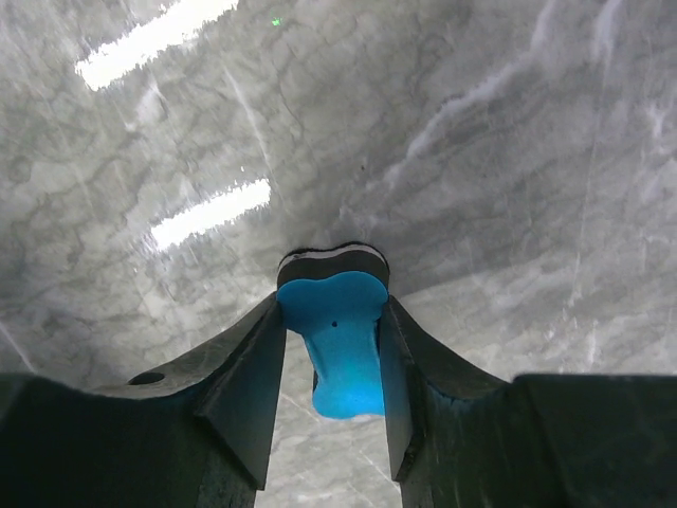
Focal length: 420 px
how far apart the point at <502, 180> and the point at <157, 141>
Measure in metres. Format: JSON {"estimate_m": 0.105}
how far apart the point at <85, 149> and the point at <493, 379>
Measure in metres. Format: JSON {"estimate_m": 0.128}
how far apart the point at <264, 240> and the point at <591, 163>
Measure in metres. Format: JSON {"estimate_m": 0.105}
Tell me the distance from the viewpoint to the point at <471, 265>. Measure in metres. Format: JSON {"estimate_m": 0.145}
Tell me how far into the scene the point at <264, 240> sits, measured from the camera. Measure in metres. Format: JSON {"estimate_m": 0.141}
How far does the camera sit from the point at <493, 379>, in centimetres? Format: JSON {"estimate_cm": 7.5}
